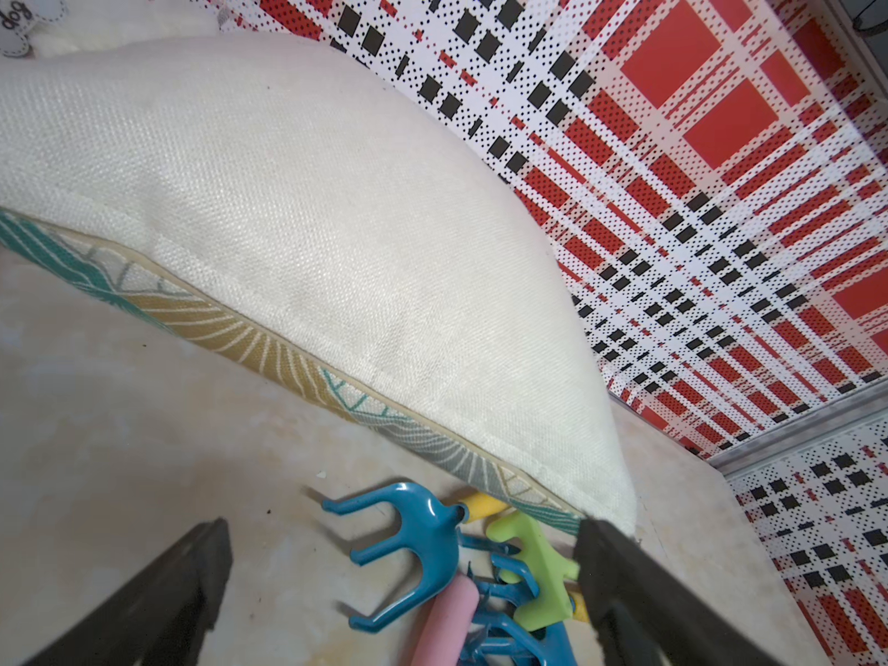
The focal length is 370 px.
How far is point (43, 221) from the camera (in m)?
0.142
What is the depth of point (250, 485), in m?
0.231
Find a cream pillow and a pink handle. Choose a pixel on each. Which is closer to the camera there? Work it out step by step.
Cream pillow: at (222, 178), depth ≈ 15.9 cm
Pink handle: at (444, 632), depth ≈ 22.3 cm
Depths: 15.9 < 22.3
Closer to the camera: cream pillow
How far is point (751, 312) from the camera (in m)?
0.598
